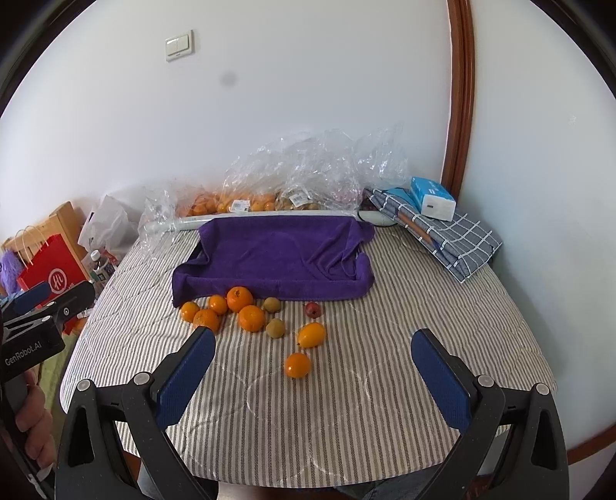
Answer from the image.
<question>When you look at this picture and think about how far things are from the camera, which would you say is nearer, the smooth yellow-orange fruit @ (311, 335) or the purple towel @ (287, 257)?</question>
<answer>The smooth yellow-orange fruit</answer>
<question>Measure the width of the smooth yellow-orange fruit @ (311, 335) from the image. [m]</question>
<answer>Approx. 0.04 metres</answer>
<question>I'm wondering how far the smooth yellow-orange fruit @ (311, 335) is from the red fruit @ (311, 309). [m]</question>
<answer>Approx. 0.05 metres</answer>
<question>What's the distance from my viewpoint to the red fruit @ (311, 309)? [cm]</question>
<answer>Approx. 35 centimetres</answer>
